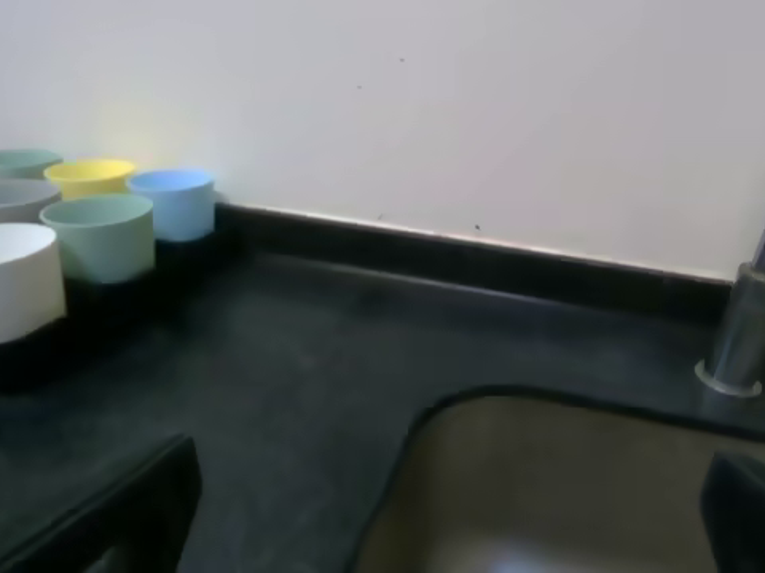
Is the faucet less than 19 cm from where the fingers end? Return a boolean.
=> False
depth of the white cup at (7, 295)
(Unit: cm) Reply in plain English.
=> I'd say 32.0 cm.
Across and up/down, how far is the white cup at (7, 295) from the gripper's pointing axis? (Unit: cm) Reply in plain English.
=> Shift 28.2 cm left and 8.0 cm down.
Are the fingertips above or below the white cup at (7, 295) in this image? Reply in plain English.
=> The fingertips appear below the white cup at (7, 295) in the image.
